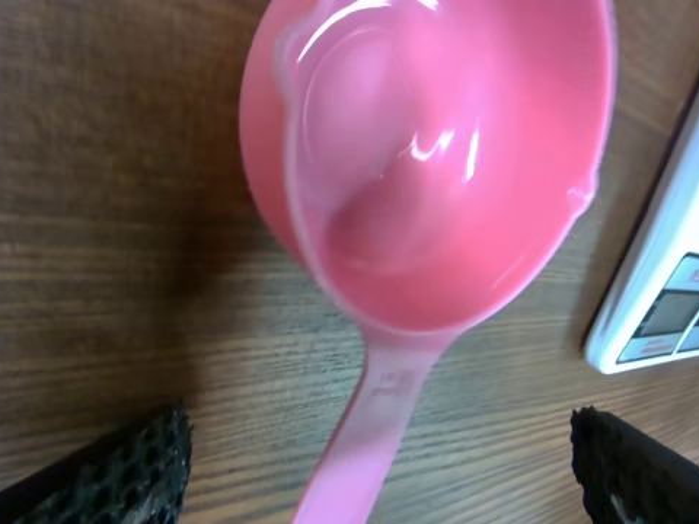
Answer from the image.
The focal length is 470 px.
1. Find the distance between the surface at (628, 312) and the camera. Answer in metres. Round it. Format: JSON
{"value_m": 0.18}
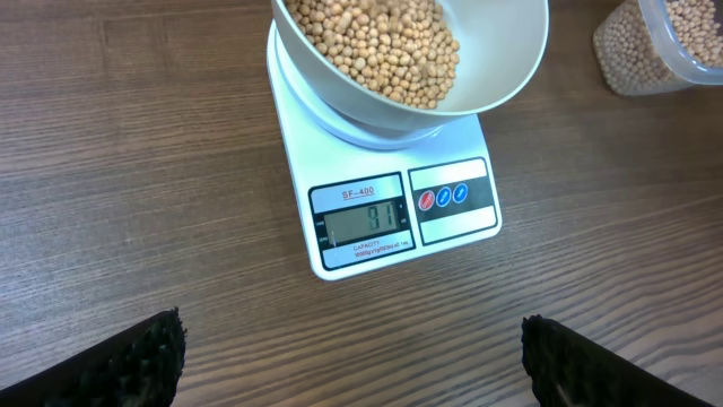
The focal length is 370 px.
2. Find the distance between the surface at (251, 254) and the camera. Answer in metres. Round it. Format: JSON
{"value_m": 0.24}
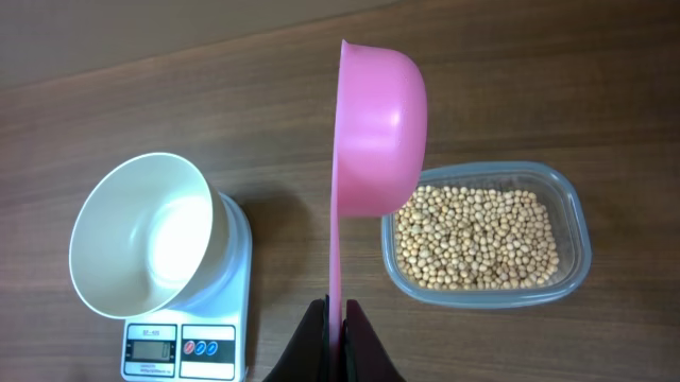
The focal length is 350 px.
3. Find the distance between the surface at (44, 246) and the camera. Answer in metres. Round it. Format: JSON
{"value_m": 0.50}
